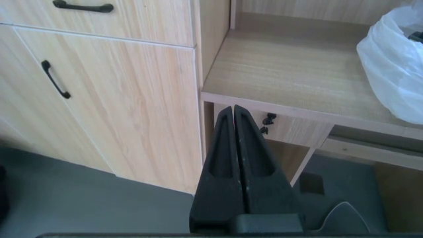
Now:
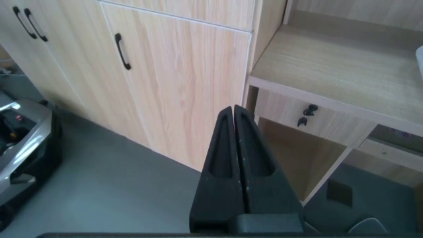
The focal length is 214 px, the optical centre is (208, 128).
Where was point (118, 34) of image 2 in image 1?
[45, 62]
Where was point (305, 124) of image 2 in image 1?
[266, 133]
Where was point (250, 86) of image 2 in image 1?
[205, 102]
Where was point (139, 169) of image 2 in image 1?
[105, 198]
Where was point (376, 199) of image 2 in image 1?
[344, 183]
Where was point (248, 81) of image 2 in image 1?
[201, 97]
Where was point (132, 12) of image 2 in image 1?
[56, 36]
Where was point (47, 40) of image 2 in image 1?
out of view
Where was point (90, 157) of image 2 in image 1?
[45, 195]
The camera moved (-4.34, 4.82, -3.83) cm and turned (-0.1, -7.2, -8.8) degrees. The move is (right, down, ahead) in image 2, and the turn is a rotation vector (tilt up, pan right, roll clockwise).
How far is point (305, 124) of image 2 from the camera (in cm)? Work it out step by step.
In image 1: (266, 133)
Lens distortion: small
With the camera's turn undone = (266, 133) rotated by (0.1, 7.2, 8.8) degrees = (294, 144)
Parallax in y = 144 - 124 = 20 px
Pixels from centre = 144 - 128 = 16 px
Depth = (focal length × move down - pixels from centre × move ahead) / parallax = (214 × 4.82 - 16 × (-3.83)) / 20 = (1031.48 - (-61.28)) / 20 = 1092.76 / 20 = 54.6 cm
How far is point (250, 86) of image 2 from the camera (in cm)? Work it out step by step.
In image 1: (205, 102)
Lens distortion: small
With the camera's turn undone = (205, 102) rotated by (0.1, 7.2, 8.8) degrees = (236, 103)
Parallax in y = 103 - 86 = 17 px
Pixels from centre = 103 - 128 = -25 px
Depth = (focal length × move down - pixels from centre × move ahead) / parallax = (214 × 4.82 - (-25) × (-3.83)) / 17 = (1031.48 - 95.75) / 17 = 935.73 / 17 = 55.0 cm
